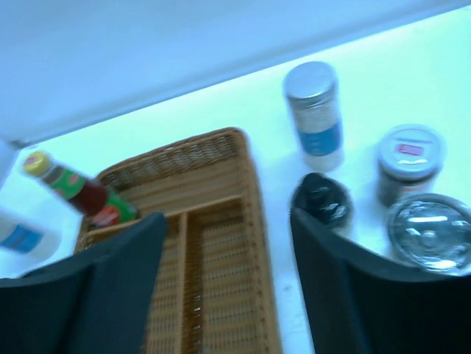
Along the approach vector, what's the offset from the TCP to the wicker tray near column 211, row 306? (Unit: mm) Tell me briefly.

Around 33 millimeters to go.

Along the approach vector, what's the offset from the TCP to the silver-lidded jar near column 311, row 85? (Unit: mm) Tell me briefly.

Around 196 millimeters to go.

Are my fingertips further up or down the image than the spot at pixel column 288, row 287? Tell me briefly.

The fingertips are further up in the image.

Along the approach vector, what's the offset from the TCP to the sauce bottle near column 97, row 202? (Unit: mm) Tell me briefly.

Around 159 millimeters to go.

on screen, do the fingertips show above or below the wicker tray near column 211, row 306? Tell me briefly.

In the picture, the fingertips are above the wicker tray near column 211, row 306.

